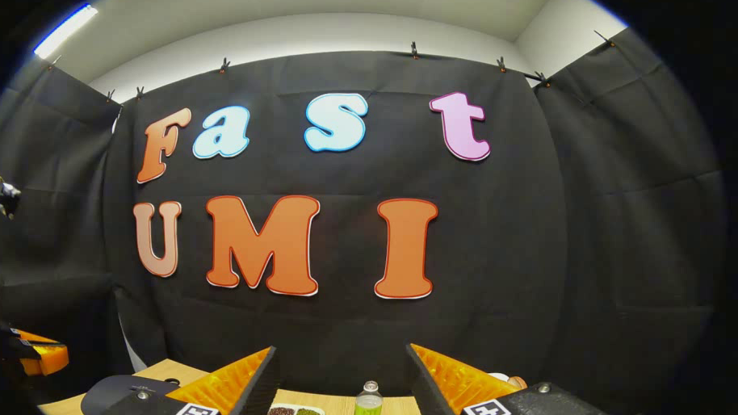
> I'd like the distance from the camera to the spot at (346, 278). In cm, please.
64.6 centimeters
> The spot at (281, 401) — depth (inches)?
18.9 inches
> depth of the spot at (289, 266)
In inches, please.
25.6 inches
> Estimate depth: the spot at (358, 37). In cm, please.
98.4 centimeters
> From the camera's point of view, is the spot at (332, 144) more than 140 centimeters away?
no
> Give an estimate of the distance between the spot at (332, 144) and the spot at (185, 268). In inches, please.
24.6 inches
